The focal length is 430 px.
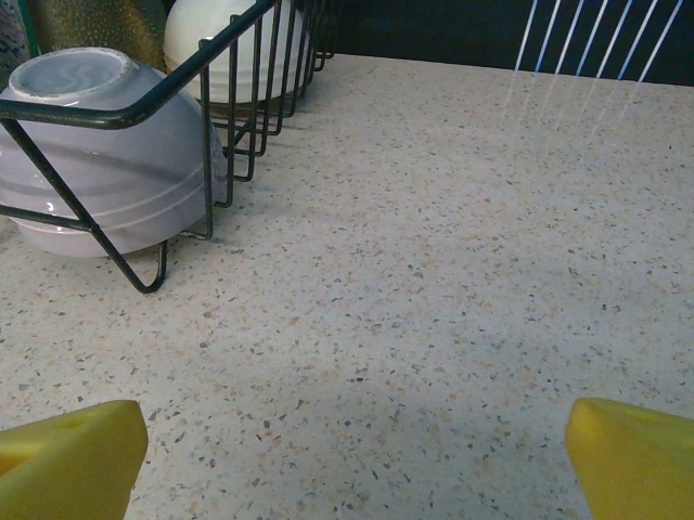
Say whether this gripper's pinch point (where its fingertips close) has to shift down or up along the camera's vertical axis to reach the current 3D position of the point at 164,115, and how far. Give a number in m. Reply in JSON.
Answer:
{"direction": "up", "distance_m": 0.104}

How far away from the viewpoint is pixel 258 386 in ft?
0.61

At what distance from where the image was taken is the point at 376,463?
164 millimetres

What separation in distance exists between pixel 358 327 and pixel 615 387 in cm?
11.7

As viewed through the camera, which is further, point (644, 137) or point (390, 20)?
point (390, 20)

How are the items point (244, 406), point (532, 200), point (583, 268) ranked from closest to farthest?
1. point (244, 406)
2. point (583, 268)
3. point (532, 200)

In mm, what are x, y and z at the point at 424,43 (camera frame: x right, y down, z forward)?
(73, -212, 405)

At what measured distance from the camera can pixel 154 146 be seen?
0.19m

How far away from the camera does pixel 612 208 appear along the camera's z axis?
266 mm

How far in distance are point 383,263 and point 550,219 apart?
0.363 feet

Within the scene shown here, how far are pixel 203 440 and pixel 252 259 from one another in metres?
0.10

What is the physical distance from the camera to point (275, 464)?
16.3cm

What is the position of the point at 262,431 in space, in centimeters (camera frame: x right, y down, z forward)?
(-3.5, 6.8, 17.2)

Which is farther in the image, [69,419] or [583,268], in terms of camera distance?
[583,268]

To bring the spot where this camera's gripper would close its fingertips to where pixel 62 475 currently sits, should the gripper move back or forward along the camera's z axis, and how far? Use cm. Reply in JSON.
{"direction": "back", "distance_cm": 2.3}

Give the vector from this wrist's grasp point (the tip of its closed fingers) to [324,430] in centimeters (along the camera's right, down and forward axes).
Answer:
(-1.1, 3.3, 7.9)

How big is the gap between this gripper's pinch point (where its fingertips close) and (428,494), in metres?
0.09

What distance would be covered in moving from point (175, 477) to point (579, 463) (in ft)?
0.46

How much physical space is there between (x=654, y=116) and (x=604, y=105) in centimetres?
3.8

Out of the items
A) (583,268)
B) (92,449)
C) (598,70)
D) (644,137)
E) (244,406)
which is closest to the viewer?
(92,449)

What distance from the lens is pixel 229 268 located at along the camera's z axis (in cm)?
23.1

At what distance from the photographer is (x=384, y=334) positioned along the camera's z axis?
20.4 cm

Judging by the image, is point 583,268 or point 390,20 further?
point 390,20

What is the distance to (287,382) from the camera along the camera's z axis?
0.19 metres

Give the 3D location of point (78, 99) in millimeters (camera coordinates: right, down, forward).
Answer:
(-114, -70, 177)

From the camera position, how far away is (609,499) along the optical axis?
0.08 meters

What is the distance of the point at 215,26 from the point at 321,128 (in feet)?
0.33
